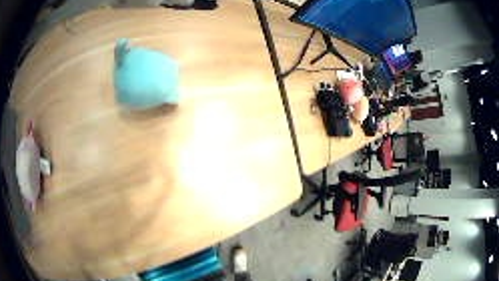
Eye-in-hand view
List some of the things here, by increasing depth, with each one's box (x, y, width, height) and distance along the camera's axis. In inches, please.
- black desk phone: [317, 82, 36, 54]; 21.4 in
- pink round object: [339, 78, 26, 26]; 23.5 in
- red office chair: [333, 179, 36, 52]; 34.5 in

